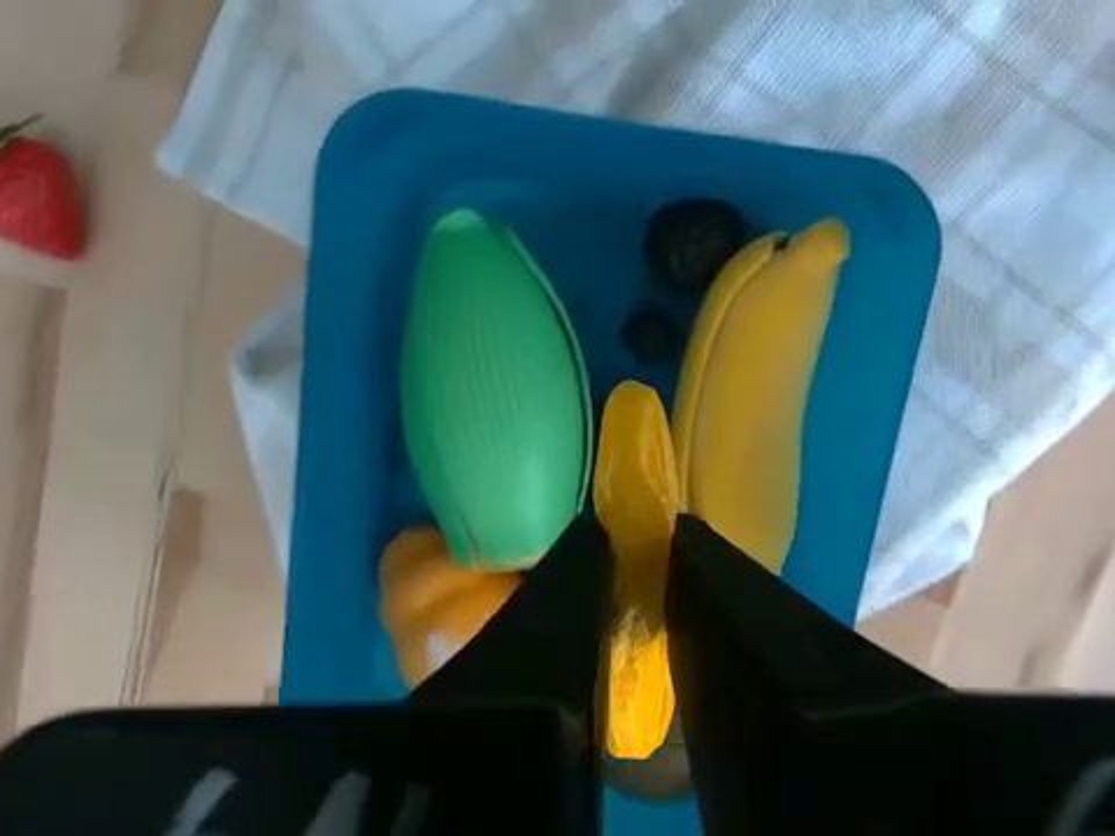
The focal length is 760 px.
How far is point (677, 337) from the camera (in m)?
0.218
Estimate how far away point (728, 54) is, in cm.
20.5
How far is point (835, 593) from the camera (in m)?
0.178
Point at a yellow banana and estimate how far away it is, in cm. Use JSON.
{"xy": [767, 305], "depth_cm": 18.4}
